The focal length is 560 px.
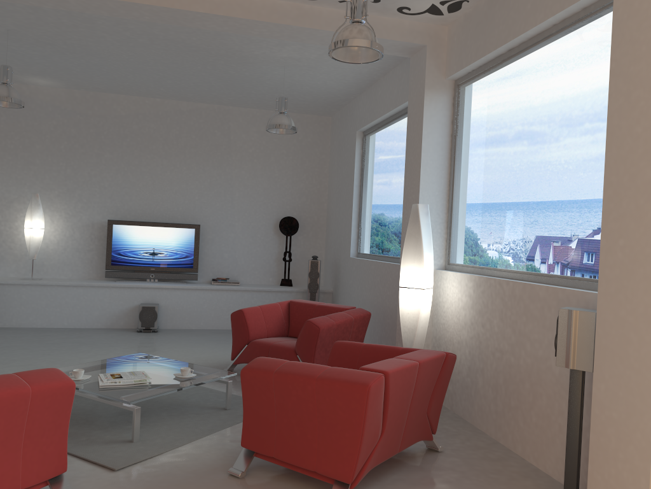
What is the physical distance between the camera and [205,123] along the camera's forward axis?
9.00 meters

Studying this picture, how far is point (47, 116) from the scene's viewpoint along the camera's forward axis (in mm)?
8432

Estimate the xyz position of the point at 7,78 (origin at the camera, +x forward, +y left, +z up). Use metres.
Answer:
(5.98, 3.37, 1.76)

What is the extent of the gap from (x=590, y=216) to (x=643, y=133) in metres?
0.88

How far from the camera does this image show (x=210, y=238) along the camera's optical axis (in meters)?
9.06

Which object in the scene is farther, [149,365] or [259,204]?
[259,204]

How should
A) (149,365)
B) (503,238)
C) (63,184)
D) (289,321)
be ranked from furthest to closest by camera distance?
(63,184) → (289,321) → (149,365) → (503,238)

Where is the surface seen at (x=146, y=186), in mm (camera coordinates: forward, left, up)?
(8797, 2792, 898)

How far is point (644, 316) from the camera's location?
8.78 ft

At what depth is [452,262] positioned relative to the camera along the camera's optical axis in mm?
5299

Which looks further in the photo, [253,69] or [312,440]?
[253,69]

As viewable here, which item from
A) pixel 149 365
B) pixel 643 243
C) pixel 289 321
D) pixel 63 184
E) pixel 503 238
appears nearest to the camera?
pixel 643 243

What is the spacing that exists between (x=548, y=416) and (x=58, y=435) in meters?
2.91

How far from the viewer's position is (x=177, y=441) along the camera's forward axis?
384cm

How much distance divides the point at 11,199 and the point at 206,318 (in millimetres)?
3372

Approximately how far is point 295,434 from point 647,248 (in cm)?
208

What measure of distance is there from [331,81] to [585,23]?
4126mm

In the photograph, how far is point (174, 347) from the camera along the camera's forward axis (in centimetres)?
699

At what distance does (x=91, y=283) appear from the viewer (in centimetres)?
804

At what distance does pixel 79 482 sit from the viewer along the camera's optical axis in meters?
3.17

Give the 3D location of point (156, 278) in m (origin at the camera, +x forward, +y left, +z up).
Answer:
(8.63, 2.59, -0.52)

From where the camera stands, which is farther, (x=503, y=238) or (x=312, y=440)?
(x=503, y=238)

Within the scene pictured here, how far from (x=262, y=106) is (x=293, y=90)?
1187mm
